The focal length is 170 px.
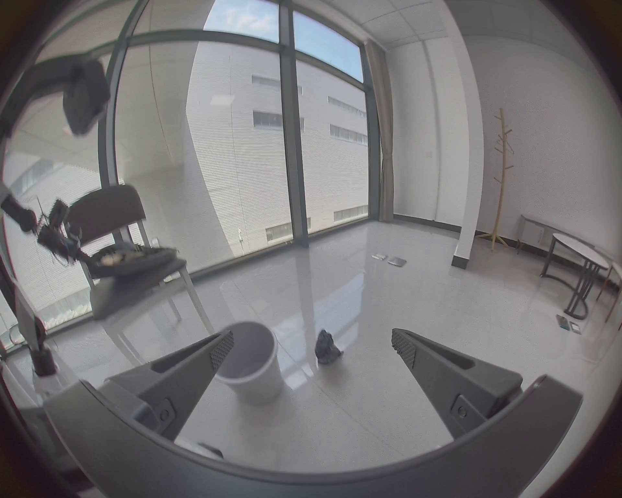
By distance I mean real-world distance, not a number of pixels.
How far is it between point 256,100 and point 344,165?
128.1 centimetres

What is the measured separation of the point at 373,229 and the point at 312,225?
857 mm

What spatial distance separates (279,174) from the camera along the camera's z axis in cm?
150.2

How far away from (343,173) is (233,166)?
4.495 feet

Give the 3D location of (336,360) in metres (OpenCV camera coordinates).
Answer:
(0.101, 0.446, 0.594)

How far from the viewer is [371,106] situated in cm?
190.7

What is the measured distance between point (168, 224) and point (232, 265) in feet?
1.984

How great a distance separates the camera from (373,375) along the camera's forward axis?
510 mm

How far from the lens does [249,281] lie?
1.160 m

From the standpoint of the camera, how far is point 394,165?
231.2 centimetres

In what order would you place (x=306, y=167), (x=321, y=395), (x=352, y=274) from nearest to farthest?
(x=321, y=395) < (x=352, y=274) < (x=306, y=167)

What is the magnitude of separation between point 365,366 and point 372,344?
0.117 m

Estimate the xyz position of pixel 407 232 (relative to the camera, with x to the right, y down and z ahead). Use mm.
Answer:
(1227, -212, 1953)

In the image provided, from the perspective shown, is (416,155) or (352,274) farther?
(416,155)

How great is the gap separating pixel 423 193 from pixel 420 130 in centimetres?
92.6

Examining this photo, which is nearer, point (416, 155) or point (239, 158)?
point (239, 158)

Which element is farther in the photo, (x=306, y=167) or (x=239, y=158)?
(x=306, y=167)

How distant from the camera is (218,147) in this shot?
1.086 m

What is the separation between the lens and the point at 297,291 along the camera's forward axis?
1.038 m

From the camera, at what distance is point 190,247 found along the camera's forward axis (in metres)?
1.138

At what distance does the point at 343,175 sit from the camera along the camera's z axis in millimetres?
2027

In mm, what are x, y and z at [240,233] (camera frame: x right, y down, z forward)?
(-617, -137, 1392)

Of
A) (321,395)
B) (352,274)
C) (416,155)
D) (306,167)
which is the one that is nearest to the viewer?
(321,395)
